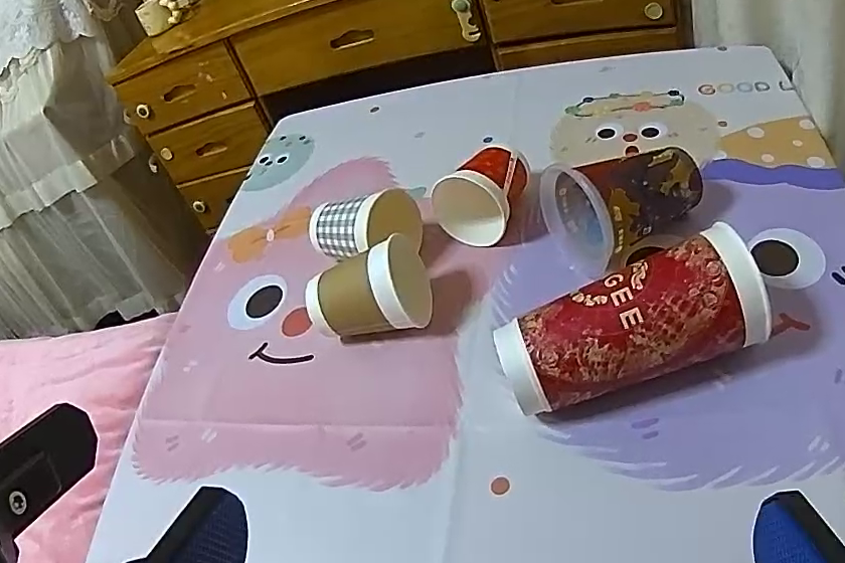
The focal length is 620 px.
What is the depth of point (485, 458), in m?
0.413
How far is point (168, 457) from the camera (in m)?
0.476
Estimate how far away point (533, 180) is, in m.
0.585
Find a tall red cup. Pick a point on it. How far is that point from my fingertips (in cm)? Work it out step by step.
Where the fingertips would meet: pixel (496, 500), depth ≈ 12.9 cm
Tall red cup: pixel (635, 331), depth ≈ 37.0 cm
Ahead = object depth - fingertip depth = 37.0 - 12.9 = 24.1 cm
Right of the fingertips ≈ 8.6 cm
Down from the fingertips ≈ -3.6 cm
Straight-line distance = √(ahead² + right² + down²) = √(24.1² + 8.6² + (-3.6)²) = 25.8 cm
